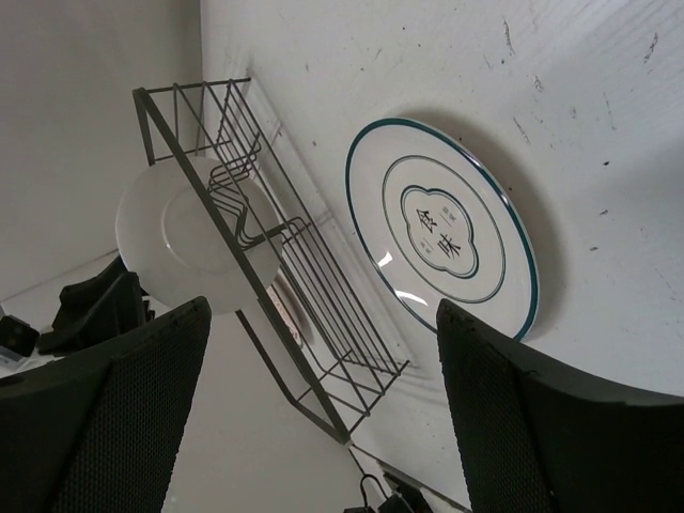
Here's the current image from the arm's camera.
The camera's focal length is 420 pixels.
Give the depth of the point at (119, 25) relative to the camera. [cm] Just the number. 46.2
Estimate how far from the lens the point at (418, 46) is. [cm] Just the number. 23.5
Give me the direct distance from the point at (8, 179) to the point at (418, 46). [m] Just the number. 0.619
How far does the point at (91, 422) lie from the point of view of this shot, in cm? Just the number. 7.9
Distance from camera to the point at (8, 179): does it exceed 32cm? Yes
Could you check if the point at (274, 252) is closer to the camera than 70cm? Yes
